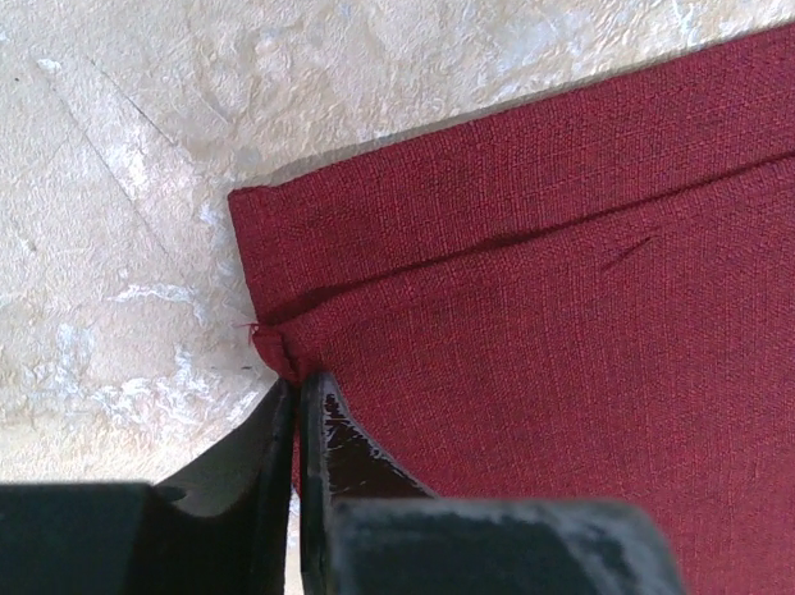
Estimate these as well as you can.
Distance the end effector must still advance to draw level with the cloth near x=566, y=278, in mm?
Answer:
17 mm
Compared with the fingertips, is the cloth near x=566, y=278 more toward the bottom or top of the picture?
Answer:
Top
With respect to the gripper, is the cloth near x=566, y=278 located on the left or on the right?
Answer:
Right
